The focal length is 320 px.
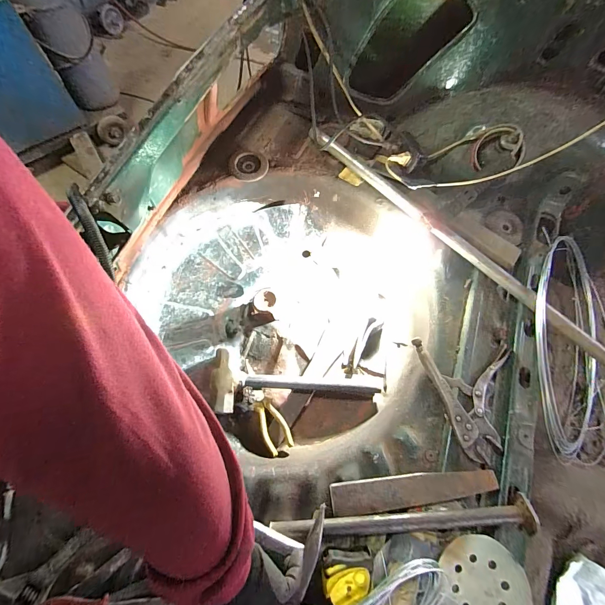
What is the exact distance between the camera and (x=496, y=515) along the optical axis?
0.466m

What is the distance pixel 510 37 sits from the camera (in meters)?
0.585

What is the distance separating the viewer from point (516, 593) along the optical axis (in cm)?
42.7

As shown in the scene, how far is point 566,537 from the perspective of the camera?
72.6cm

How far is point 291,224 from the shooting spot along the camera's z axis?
842 millimetres

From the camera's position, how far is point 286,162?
29.74 inches

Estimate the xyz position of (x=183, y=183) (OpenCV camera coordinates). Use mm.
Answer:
(-270, -269, 726)

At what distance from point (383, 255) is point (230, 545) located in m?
0.673

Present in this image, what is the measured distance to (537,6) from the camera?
53.5 centimetres

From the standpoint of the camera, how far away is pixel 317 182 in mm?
756

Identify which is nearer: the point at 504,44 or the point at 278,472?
the point at 278,472

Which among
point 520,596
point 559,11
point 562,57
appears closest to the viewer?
point 520,596

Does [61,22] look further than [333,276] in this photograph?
Yes

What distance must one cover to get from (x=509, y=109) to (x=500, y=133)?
0.079 m

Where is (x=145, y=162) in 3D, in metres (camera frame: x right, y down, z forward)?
(-0.218, -0.195, 0.448)

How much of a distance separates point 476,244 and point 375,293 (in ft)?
0.785

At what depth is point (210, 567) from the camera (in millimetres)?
278

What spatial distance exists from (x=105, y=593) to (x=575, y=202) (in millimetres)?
1095

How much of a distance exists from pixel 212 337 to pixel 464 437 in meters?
0.526

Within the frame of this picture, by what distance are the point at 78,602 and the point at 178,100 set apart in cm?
69.9

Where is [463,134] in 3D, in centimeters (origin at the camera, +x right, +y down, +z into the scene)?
(32.8, -34.2, 65.3)

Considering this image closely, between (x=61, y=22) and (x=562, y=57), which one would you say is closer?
(x=562, y=57)

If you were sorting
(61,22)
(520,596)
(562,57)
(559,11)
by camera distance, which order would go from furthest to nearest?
(61,22)
(562,57)
(559,11)
(520,596)
